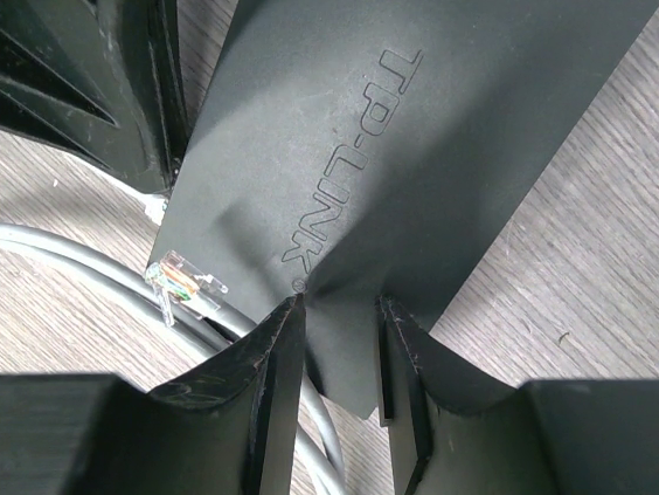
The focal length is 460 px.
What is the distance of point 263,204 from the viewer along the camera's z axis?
150 millimetres

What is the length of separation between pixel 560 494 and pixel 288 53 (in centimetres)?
12.9

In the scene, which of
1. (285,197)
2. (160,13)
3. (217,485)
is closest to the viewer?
(217,485)

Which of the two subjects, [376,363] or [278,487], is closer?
[278,487]

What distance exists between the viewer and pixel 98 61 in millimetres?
113

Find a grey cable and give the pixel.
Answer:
[67,255]

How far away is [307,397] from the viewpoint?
0.546 feet

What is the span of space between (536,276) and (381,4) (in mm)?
104

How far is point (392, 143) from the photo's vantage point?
0.441 feet

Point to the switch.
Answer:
[441,115]

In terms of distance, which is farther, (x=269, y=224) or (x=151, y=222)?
(x=151, y=222)

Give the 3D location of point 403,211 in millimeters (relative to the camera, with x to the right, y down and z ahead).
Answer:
(23, -11, 140)

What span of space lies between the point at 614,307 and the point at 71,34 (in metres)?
0.181

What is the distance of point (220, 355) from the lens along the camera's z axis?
0.314 feet

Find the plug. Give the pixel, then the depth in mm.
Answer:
(184, 281), 133 mm

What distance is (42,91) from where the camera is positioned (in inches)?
4.68

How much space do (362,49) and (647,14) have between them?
2.84 inches

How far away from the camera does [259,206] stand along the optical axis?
151 millimetres

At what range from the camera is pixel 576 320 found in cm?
16.1

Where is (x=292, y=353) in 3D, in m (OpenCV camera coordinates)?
(-0.009, 0.027, 0.116)
